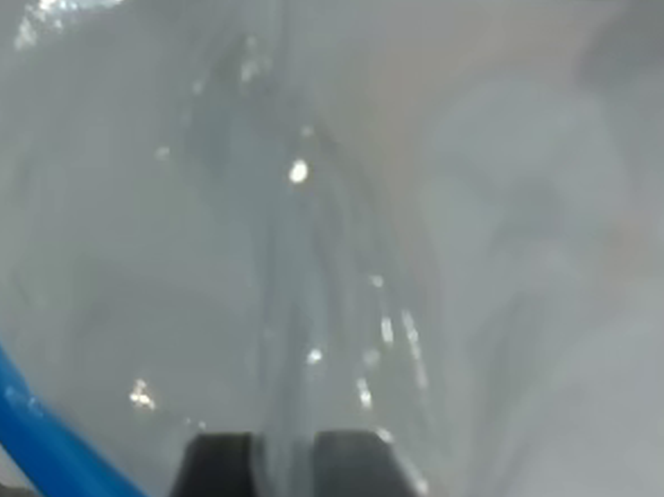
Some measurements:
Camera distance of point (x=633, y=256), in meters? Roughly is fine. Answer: 0.27
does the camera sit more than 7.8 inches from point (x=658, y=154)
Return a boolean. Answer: true
